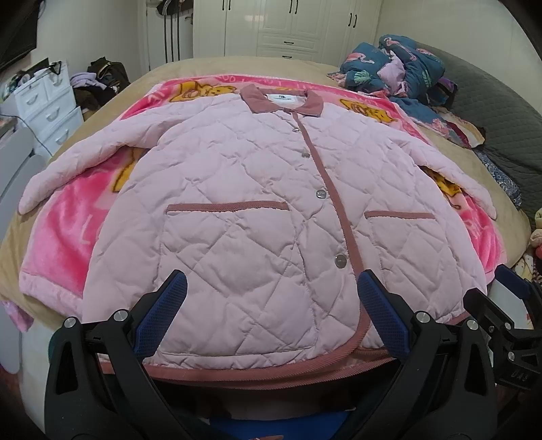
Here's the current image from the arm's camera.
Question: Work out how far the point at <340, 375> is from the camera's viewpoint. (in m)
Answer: 0.158 meters

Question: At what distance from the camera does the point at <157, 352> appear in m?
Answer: 0.140 meters

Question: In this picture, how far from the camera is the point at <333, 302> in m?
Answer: 0.183 meters

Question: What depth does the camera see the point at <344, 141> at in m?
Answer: 0.394 meters

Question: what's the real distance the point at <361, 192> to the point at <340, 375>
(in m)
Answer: 0.242 meters

